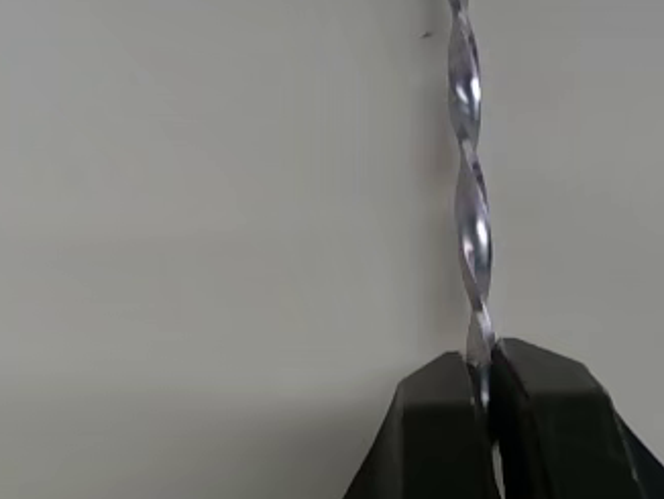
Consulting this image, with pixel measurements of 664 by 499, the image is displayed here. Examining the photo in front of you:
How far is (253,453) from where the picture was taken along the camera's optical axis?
0.348ft

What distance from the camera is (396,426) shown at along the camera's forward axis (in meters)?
0.072

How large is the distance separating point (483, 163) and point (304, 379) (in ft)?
0.129

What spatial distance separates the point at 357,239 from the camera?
0.114 m

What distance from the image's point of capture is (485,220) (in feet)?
0.362

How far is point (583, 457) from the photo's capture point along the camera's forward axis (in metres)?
0.066

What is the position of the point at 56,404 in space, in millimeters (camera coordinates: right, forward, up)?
(-37, 112, -21)

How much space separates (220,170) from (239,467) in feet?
0.140

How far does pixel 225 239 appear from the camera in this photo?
0.384 ft

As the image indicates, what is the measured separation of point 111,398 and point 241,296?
0.022 metres

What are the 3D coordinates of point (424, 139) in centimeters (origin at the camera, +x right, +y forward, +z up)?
(1.3, 11.7, 1.6)

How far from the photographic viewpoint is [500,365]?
0.089 meters

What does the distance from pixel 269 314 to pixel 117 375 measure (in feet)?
0.073

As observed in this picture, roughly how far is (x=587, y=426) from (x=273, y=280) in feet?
0.182

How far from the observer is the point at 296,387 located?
10.8 centimetres

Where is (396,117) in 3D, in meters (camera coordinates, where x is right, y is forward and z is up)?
(0.009, 0.119, 0.019)

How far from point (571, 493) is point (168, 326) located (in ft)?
0.217

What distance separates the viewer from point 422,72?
0.121m
